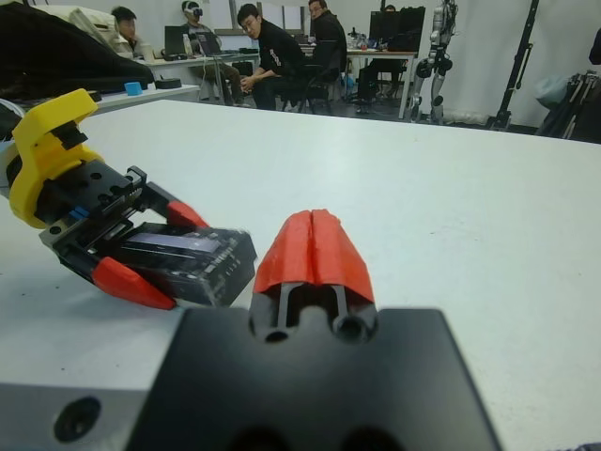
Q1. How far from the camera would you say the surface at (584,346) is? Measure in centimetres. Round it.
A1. 16 cm

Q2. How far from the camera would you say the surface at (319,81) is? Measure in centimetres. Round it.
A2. 231 cm

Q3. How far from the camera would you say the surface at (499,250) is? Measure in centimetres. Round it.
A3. 24 cm

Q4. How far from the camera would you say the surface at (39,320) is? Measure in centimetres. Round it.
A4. 19 cm

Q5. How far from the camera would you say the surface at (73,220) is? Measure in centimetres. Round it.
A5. 18 cm

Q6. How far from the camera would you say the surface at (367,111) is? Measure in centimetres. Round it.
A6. 307 cm

